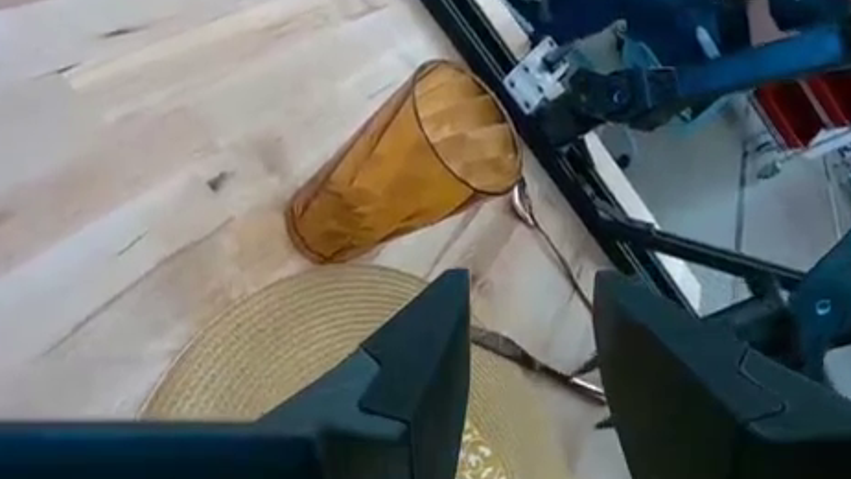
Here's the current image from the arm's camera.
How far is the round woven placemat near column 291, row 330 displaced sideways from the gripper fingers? Left 13.0 centimeters
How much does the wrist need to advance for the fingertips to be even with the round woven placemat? 24.0 centimeters
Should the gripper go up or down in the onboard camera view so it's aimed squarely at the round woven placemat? Down
